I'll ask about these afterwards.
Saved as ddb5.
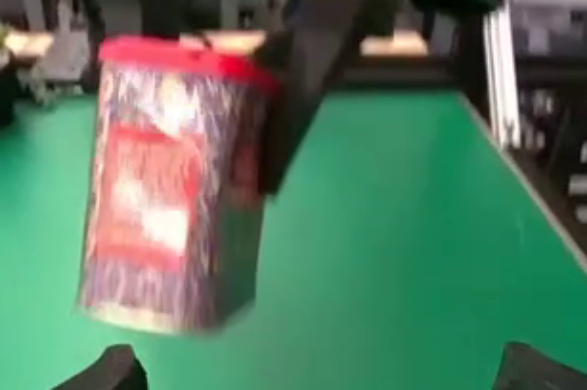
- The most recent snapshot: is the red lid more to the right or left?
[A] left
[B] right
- A
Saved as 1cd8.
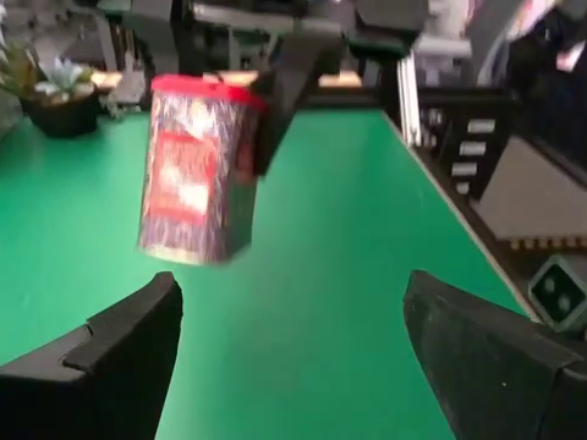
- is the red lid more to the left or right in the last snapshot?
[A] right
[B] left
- B
